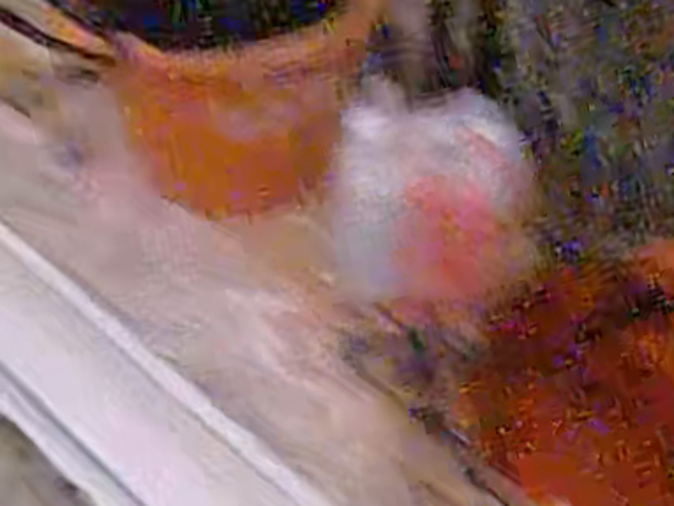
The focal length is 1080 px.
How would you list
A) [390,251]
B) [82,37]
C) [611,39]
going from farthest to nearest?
[82,37]
[390,251]
[611,39]

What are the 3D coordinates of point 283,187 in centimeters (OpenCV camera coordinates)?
(-5.0, -6.2, 104.3)

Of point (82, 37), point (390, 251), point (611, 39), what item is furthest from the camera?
point (82, 37)

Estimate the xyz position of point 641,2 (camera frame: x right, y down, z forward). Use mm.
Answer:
(209, -172, 738)

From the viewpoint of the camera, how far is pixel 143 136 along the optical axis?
3.436ft

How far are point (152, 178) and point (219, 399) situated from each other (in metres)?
0.289

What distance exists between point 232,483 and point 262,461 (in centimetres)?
2.9

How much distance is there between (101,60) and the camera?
3.341 feet

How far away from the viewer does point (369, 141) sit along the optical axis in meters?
0.841

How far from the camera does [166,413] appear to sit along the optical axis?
79.6cm

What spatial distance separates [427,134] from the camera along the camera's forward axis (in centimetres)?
81.0

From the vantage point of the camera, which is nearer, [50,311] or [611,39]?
[611,39]

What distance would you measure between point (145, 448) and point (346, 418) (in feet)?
0.512

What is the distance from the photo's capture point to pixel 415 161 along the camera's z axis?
2.683 ft

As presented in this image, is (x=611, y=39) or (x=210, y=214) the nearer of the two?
(x=611, y=39)

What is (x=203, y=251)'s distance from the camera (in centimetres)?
103.9

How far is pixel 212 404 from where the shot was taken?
0.808 m

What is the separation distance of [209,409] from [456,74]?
30.2cm

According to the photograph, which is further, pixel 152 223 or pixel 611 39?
pixel 152 223

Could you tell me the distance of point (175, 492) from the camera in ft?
2.412

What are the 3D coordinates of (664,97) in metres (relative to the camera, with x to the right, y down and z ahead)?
(0.221, -0.105, 0.722)

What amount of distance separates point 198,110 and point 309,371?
30.8 cm

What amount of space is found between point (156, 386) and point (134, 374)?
0.072 ft
